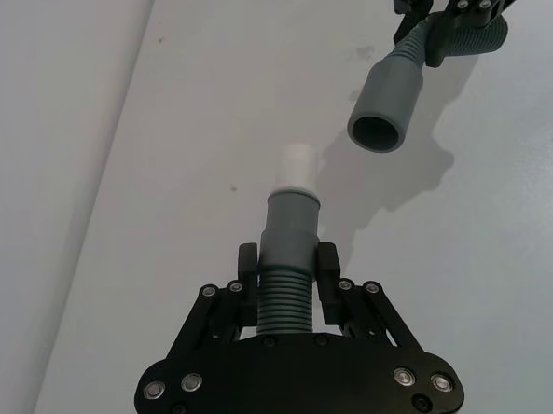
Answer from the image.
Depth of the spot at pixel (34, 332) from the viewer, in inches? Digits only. 12.1
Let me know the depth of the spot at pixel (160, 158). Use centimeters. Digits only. 38.0
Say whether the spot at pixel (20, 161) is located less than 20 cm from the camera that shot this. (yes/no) No.
